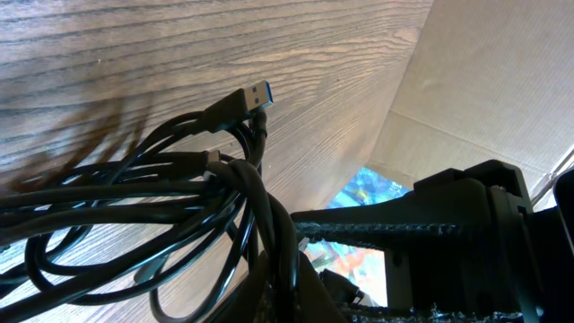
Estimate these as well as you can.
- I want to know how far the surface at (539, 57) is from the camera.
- Somewhere near 0.650 metres.
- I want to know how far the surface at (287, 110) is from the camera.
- Somewhere near 0.330 metres.
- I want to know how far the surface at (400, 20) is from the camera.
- Somewhere near 0.540 metres.
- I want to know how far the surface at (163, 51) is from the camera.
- Somewhere near 0.169 metres.
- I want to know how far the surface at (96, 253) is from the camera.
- Somewhere near 0.196 metres.
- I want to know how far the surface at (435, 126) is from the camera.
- Somewhere near 0.823 metres.
